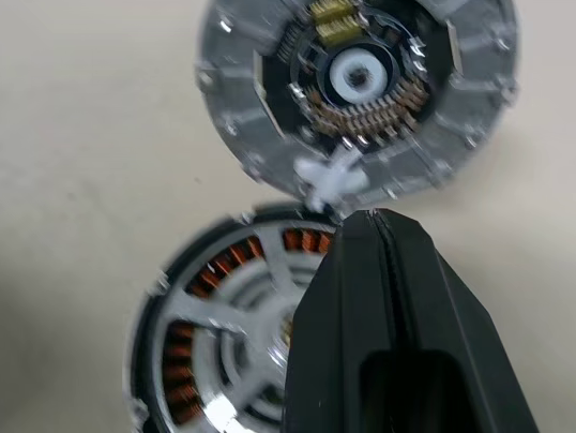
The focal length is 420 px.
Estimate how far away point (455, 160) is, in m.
0.14
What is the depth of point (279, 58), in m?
0.12
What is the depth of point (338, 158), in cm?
14.0
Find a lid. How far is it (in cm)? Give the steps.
Position in the image: (360, 46)
Endpoints: (197, 65), (514, 65)
Span in pixels = 514 - 197 = 317 px
Real span ~ 9.2 cm
Depth = focal length * real span / span in pixels = 420 * 9.2 / 317 = 12.2 cm
